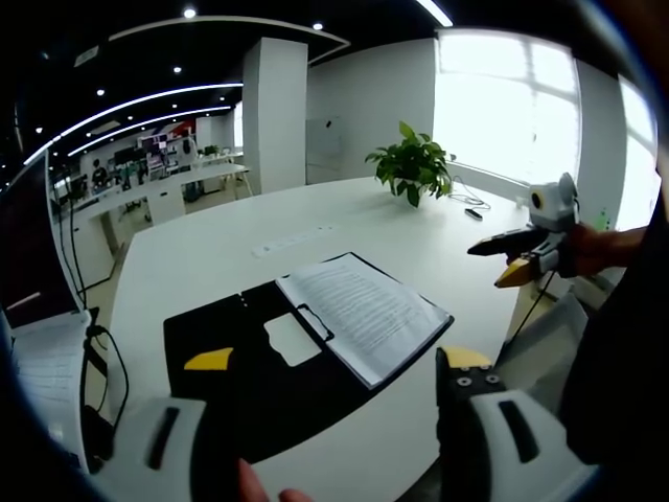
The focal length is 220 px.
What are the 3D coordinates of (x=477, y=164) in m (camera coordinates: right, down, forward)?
(1.544, -0.949, 1.931)

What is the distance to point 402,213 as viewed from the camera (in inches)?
34.84

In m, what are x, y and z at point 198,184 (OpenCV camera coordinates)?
(-2.949, -1.410, 3.857)

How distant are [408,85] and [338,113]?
1262 mm

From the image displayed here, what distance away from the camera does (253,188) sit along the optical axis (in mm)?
2908

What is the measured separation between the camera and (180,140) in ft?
10.075

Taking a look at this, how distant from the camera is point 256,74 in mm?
2022

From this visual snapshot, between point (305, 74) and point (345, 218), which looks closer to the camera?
point (345, 218)

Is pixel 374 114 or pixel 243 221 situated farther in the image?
pixel 374 114

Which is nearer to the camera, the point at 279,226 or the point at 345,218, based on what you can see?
the point at 279,226

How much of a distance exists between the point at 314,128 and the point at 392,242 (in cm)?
340.6

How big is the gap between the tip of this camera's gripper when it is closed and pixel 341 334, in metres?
0.238

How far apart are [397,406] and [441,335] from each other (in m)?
0.161

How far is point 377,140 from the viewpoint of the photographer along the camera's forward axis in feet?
8.810

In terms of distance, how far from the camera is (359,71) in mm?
2431

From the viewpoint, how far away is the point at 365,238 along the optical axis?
26.08 inches

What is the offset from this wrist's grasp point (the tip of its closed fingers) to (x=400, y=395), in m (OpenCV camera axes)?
(0.085, 0.142, 0.132)

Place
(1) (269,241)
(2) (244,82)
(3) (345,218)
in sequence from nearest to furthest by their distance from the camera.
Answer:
(1) (269,241) → (3) (345,218) → (2) (244,82)

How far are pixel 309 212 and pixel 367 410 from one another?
0.741 m

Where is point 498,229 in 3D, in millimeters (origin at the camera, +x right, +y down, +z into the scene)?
(728, -97, 798)

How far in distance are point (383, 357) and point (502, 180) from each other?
237.0cm

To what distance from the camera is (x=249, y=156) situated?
2720 millimetres

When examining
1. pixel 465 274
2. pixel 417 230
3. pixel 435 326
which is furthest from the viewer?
pixel 417 230

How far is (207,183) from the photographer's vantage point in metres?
4.072

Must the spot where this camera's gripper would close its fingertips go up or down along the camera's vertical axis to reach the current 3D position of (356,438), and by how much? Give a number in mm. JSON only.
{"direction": "down", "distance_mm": 171}

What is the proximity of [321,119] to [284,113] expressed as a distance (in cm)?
86.9

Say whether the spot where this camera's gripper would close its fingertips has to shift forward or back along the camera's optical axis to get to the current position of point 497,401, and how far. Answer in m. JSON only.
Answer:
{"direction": "back", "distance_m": 0.071}
